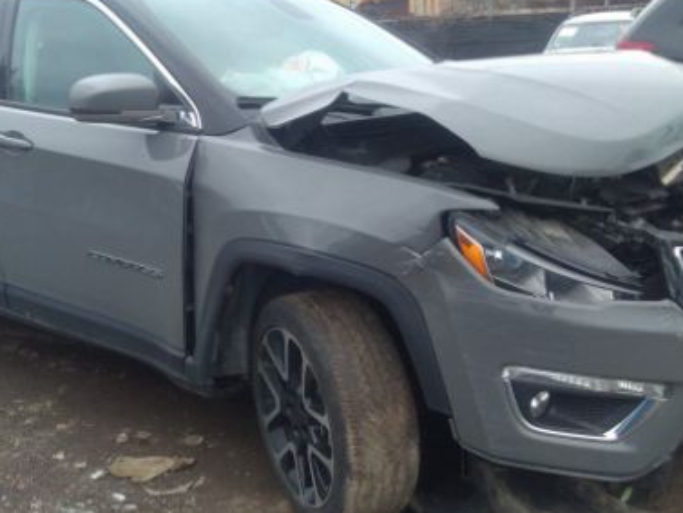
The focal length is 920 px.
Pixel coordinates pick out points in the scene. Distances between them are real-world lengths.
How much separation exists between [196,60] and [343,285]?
1.02 meters

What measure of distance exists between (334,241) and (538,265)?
1.85 ft

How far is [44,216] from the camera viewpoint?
343 cm

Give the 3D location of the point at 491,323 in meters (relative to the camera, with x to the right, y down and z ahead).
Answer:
(0.38, 0.17, 2.31)

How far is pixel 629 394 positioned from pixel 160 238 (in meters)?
1.56

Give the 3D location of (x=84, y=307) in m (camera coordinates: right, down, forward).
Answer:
(-0.97, 0.19, 3.41)

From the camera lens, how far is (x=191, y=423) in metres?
3.70

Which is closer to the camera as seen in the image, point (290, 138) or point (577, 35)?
point (290, 138)

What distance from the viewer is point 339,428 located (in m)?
2.57

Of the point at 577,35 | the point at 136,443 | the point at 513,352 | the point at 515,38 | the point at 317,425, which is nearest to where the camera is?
the point at 513,352

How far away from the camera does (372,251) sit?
2.47 m

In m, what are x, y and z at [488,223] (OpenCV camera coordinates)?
(0.38, -0.08, 2.39)

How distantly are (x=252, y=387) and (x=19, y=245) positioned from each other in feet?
3.99

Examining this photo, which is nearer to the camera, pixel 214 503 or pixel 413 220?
pixel 413 220

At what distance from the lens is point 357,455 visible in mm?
2555

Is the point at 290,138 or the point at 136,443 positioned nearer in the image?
the point at 290,138

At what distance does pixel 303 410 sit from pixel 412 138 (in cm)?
88

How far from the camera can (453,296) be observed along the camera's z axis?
235cm

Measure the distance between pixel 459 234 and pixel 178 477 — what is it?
153 centimetres

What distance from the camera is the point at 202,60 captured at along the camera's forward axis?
313 centimetres

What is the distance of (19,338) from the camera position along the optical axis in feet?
15.7

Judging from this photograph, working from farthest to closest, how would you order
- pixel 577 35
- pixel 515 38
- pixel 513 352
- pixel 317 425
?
1. pixel 515 38
2. pixel 577 35
3. pixel 317 425
4. pixel 513 352

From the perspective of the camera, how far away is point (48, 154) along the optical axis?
3376 mm
